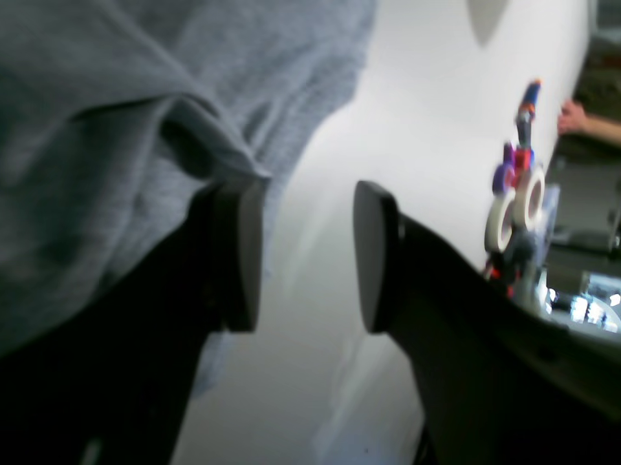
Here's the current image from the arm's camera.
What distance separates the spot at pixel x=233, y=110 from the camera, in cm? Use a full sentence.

Seen from the camera, the spot at pixel x=233, y=110 lies at a depth of 18.3 centimetres.

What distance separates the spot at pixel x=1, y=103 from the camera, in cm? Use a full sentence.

Seen from the camera, the spot at pixel x=1, y=103 lies at a depth of 11.3 centimetres.

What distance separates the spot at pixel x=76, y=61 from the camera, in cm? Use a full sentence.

Seen from the camera, the spot at pixel x=76, y=61 lies at a depth of 12.6 centimetres.

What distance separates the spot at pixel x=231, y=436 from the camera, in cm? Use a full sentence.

Seen from the camera, the spot at pixel x=231, y=436 lies at a depth of 23.6 centimetres.

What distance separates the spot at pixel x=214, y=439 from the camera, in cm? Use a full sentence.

Seen from the camera, the spot at pixel x=214, y=439 lies at a depth of 22.5 centimetres.

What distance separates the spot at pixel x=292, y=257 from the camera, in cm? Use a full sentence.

Seen from the camera, the spot at pixel x=292, y=257 lies at a depth of 24.7 centimetres.

